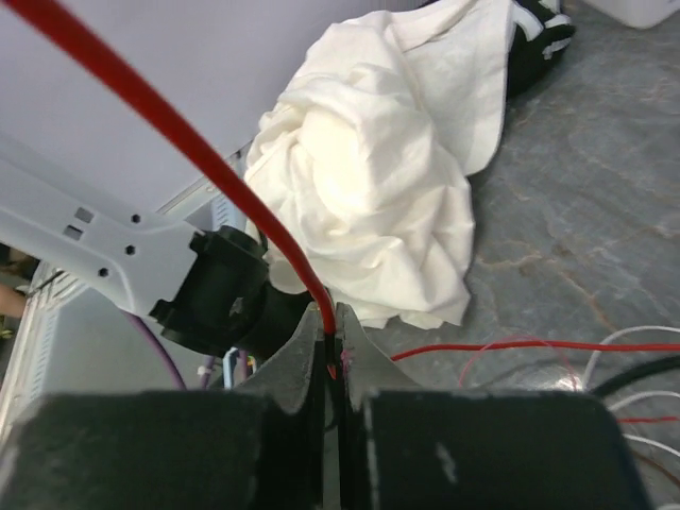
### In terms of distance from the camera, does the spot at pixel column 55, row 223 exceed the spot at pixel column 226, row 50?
No.

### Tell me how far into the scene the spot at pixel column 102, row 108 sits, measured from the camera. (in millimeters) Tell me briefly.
Looks like 510 mm.

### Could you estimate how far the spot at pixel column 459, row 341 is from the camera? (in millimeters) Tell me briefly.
Approximately 303 mm.

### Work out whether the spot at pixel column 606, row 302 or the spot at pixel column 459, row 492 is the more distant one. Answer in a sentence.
My answer is the spot at pixel column 606, row 302.

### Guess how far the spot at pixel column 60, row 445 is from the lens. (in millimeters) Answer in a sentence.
The spot at pixel column 60, row 445 sits about 31 mm away.

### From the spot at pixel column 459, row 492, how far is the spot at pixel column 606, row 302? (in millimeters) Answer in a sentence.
It comes to 285 mm.

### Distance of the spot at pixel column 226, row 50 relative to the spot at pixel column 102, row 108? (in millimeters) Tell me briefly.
172 mm or so.

